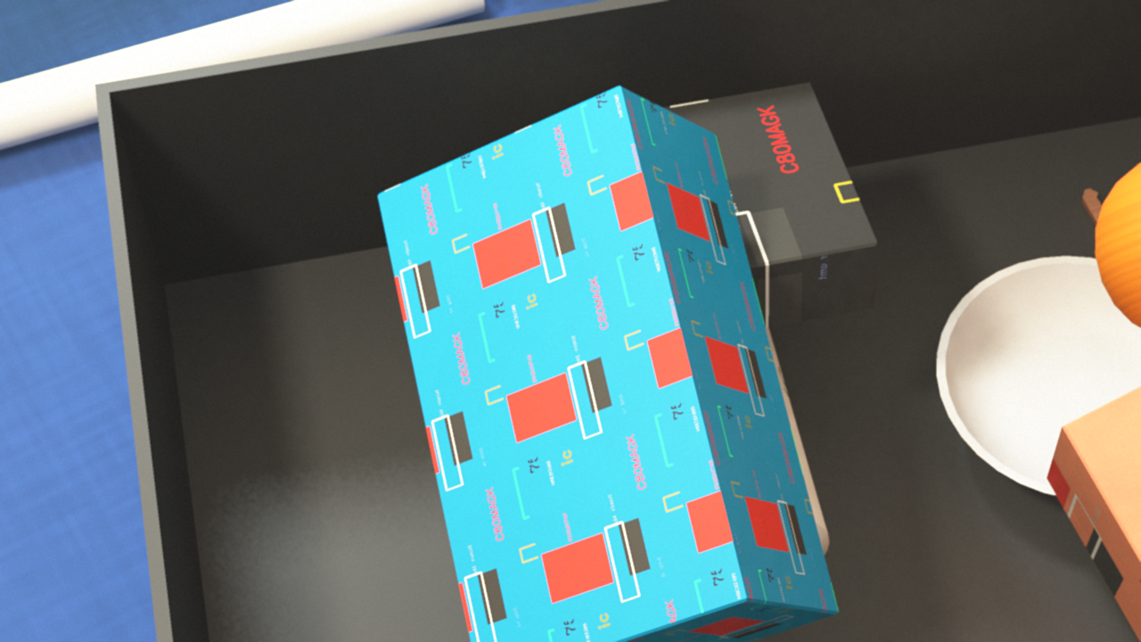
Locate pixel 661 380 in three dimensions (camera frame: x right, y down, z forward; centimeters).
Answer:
(2.7, 1.7, 71.3)

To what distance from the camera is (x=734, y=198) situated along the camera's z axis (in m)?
0.815

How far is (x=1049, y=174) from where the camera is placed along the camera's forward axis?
3.070 ft

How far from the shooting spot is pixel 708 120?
843 millimetres

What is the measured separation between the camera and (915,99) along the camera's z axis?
911 mm

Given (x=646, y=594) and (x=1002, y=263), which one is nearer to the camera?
(x=646, y=594)

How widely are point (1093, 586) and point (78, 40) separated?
1.505ft

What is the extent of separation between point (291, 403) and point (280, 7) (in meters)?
0.173

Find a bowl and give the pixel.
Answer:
(1034, 361)

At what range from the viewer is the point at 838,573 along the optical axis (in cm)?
84.4

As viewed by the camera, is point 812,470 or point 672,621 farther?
point 812,470

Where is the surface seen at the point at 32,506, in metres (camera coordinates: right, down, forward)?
(-0.193, 0.067, 0.868)

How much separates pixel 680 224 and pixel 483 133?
0.157 metres

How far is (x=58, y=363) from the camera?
0.901 m

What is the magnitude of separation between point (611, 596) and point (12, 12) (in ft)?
1.405

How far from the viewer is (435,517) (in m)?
0.859

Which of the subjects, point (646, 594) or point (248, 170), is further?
point (248, 170)

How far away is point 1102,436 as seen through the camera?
0.764m
